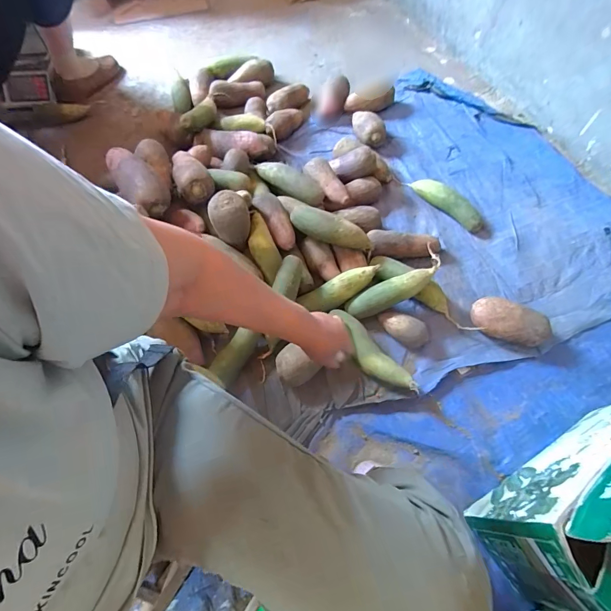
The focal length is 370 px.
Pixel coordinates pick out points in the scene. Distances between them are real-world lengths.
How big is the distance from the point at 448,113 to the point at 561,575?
1088mm

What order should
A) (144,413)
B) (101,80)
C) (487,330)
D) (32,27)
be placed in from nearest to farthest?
(144,413) < (487,330) < (32,27) < (101,80)

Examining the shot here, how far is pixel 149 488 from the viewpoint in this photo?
31.5cm

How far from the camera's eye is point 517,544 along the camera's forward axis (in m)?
0.504

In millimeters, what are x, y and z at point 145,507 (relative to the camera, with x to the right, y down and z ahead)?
(-134, 169, 305)

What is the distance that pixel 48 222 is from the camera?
15.3 centimetres

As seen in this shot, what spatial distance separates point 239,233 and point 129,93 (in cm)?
73.9

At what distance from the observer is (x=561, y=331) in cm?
78.6

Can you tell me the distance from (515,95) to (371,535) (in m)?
1.227

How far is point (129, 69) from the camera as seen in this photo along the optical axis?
1.191 meters

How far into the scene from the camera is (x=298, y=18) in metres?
1.300

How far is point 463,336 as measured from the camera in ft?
2.579

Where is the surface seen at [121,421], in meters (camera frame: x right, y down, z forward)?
(-0.153, 0.096, 0.304)

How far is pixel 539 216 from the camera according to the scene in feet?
2.983

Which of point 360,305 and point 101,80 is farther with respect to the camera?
point 101,80

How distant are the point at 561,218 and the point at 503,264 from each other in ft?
0.646

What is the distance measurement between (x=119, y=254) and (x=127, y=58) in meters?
1.314

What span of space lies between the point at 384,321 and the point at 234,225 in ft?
1.192

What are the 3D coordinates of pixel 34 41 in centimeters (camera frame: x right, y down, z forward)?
(-70.8, -69.0, 96.9)

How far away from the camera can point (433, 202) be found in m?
0.923

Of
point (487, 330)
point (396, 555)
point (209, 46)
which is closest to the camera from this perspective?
point (396, 555)

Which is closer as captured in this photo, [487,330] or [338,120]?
[487,330]

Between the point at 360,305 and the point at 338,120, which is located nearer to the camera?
the point at 360,305
